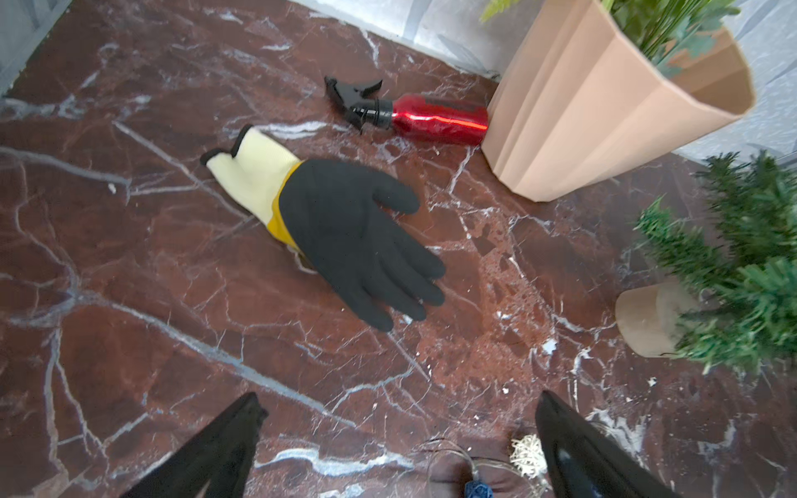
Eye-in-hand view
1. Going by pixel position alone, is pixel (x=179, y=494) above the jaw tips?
no
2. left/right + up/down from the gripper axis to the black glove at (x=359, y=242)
34 mm left, then 23 mm down
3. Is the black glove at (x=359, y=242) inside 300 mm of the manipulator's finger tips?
yes
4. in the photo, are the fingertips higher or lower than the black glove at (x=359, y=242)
lower
